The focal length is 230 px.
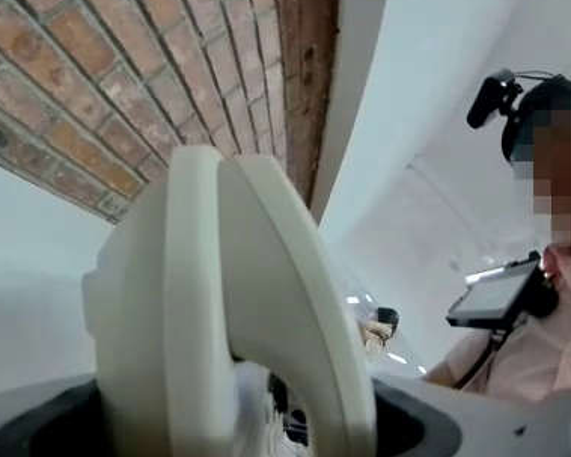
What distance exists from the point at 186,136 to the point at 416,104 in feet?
3.265

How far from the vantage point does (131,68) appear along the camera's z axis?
0.853 ft

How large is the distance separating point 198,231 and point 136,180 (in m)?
0.458

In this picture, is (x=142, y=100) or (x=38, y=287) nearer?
(x=38, y=287)

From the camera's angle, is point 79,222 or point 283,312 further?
point 79,222

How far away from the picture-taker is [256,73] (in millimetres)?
450

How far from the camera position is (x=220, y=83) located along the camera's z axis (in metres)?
0.407

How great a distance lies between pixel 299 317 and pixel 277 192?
0.126ft

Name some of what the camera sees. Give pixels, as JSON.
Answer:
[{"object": "telephone", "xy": [226, 380]}]

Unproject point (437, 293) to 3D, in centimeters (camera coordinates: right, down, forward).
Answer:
(213.3, 81.3, 289.5)

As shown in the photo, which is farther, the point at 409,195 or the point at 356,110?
the point at 409,195

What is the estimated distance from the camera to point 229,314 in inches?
2.40

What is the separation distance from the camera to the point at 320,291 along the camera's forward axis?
0.204 feet

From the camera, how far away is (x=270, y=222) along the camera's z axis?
2.68 inches

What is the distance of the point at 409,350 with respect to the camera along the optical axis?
135.96 inches

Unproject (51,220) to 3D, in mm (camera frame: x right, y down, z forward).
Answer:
(-355, -27, 240)

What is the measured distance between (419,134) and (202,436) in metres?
1.907

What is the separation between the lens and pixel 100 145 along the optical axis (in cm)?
29.8
